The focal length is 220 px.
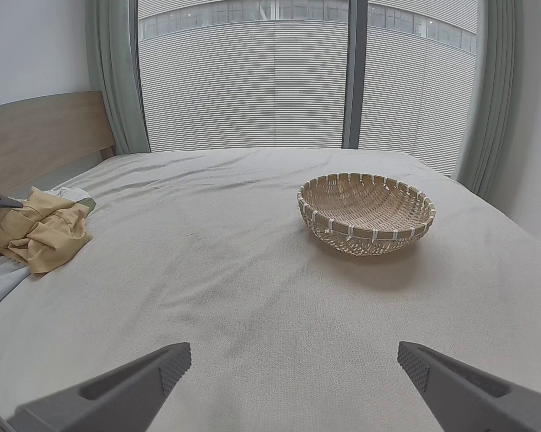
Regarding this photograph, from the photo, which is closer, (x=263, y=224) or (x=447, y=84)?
(x=263, y=224)

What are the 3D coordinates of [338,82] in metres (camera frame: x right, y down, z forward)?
(0.415, -0.865, 1.290)

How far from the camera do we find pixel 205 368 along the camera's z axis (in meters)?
0.21

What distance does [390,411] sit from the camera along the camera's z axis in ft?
0.49

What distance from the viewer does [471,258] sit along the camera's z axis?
34.5 cm

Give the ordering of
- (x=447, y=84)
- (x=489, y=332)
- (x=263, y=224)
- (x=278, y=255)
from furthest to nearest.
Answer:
1. (x=447, y=84)
2. (x=263, y=224)
3. (x=278, y=255)
4. (x=489, y=332)

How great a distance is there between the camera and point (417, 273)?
0.33 meters

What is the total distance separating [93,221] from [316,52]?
1.46 m

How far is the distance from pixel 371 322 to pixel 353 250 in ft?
0.42

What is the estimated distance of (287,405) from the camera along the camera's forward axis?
0.17 m

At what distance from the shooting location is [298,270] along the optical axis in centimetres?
35.4

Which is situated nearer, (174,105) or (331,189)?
(331,189)

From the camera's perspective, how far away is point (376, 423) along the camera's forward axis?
0.14 meters

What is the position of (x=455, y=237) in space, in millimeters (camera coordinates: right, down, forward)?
(421, 43, 413)

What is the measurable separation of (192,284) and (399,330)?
1.009 feet

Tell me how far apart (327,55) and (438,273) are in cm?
143.6

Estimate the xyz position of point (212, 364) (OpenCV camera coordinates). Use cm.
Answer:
(-6.8, 16.4, 21.8)

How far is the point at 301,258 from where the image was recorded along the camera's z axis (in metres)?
0.38

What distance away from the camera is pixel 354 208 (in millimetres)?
531

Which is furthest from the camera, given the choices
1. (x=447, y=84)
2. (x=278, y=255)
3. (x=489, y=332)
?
(x=447, y=84)

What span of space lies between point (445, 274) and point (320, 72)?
4.591 ft

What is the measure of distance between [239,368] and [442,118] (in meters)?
1.74

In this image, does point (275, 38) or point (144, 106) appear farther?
point (144, 106)
